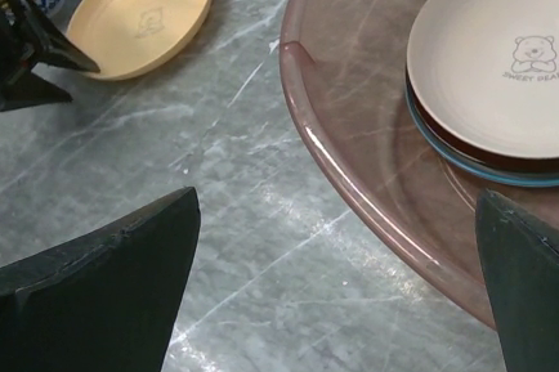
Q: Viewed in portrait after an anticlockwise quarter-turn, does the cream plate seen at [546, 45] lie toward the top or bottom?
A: Top
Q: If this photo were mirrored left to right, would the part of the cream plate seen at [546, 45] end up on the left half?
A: Yes
